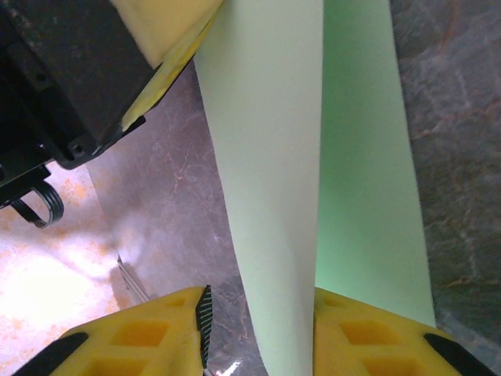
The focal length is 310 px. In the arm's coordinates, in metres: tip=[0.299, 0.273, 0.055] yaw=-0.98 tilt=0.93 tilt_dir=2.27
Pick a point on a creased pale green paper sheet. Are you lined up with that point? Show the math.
Creased pale green paper sheet: pixel (371, 262)
Where the gripper would land if lowered straight down: (334, 250)
Error right in the picture ≈ 0.014 m
Error up in the picture ≈ 0.005 m (measured in the arm's xy plane; from this camera angle, the point appears below the landing spot)
Picture right, in the arm's axes = (cos(yaw), sin(yaw)) = (cos(-0.98), sin(-0.98)) = (0.557, -0.830)
Picture up, in the arm's axes = (-sin(yaw), cos(yaw)) = (0.830, 0.557)
Move = error right × picture right + error up × picture up = 0.014 × (0.557, -0.830) + 0.005 × (0.830, 0.557) = (0.012, -0.009) m
Target = tip + move = (0.299, 0.273) + (0.012, -0.009) = (0.311, 0.264) m
Length of the move = √(0.012² + (-0.009)²) = 0.015 m
Lined up (within 0.02 m)? 0.015 < 0.02, so yes
